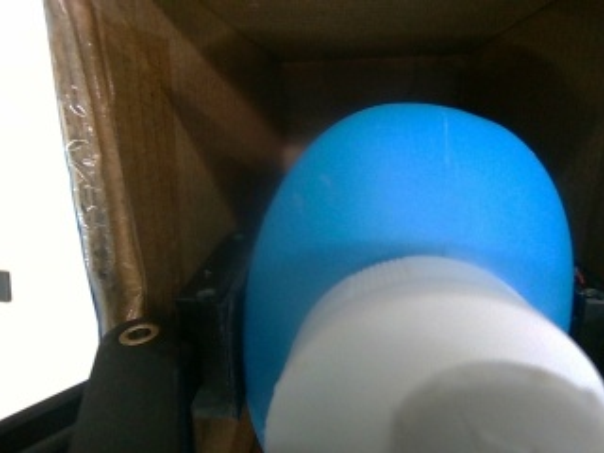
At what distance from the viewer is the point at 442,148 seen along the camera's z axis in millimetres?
72

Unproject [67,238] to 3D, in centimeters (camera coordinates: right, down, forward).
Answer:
(-14.6, 0.8, 26.9)

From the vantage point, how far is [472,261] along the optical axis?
7.0 cm

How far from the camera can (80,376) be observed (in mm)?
293

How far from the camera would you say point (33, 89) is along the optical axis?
0.818 ft

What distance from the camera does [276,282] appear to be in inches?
3.06

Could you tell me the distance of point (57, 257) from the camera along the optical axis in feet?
0.897

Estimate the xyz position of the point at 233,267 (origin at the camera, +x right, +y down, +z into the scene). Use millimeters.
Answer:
(-14, 9, 88)

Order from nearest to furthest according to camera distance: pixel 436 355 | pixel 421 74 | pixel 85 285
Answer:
pixel 436 355, pixel 421 74, pixel 85 285

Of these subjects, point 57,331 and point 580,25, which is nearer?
point 580,25

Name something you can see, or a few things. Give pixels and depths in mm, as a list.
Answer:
- blue bottle (412, 218): 70 mm

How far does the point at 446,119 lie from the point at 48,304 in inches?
11.55

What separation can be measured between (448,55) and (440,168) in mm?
151

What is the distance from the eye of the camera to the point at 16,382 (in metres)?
0.302

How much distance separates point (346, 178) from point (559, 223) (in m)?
0.043

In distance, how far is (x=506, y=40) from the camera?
136 mm

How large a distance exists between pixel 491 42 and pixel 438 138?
114mm

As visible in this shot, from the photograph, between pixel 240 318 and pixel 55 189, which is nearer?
pixel 240 318
